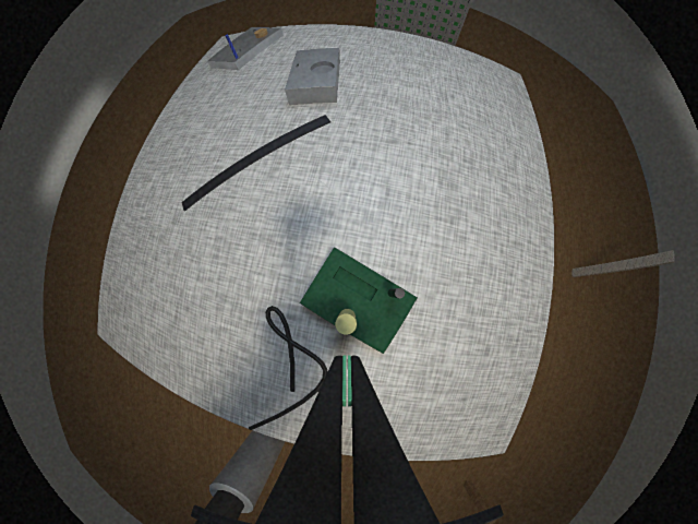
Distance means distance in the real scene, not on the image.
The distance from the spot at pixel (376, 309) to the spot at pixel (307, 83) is 35.1 centimetres.
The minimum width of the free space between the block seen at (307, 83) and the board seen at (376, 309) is 25.1 centimetres.
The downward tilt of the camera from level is 83°.
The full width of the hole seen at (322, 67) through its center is 4.1 centimetres.
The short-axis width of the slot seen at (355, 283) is 1.6 centimetres.
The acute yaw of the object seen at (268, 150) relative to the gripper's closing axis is 31°.
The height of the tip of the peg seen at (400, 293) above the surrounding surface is 4.5 centimetres.
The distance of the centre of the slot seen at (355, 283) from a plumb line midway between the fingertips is 5.0 centimetres.
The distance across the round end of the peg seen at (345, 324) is 1.9 centimetres.
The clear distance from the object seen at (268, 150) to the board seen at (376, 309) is 18.1 centimetres.
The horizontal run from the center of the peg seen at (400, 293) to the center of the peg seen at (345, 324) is 5.9 centimetres.
